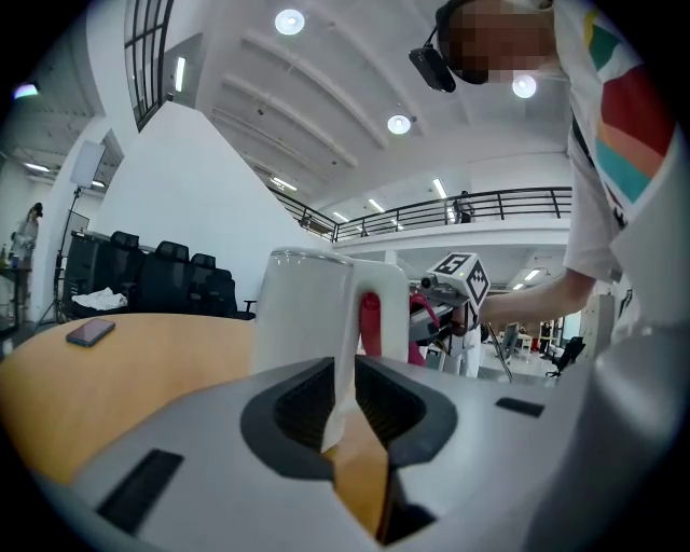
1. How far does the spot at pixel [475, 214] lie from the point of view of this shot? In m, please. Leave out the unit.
3.74
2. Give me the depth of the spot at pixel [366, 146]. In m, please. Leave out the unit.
5.23
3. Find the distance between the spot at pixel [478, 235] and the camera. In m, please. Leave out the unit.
3.06
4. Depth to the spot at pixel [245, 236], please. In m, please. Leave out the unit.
2.74
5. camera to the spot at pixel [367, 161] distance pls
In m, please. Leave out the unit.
5.84
